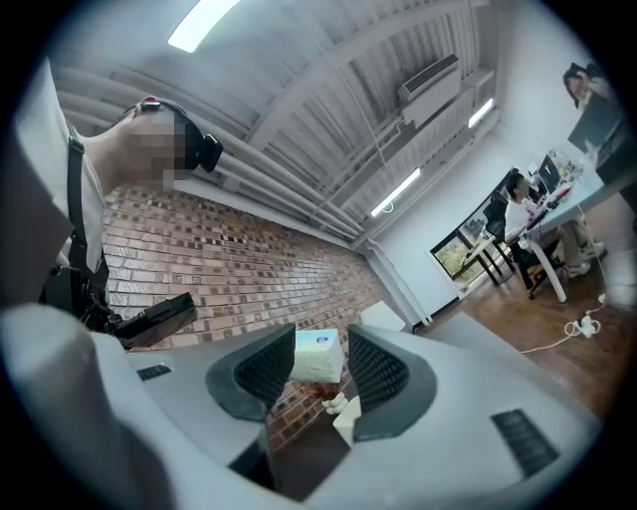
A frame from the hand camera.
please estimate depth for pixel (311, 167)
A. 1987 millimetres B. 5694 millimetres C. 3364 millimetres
A
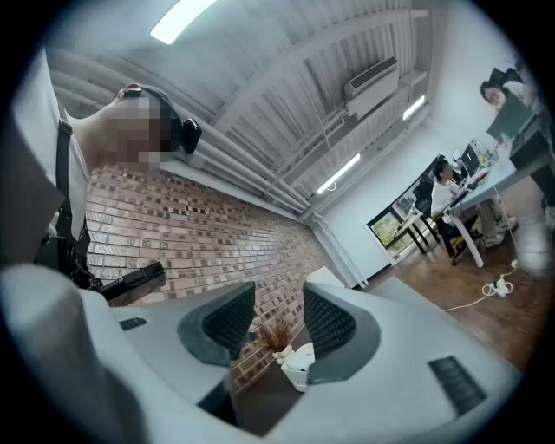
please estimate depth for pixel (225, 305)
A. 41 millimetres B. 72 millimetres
B
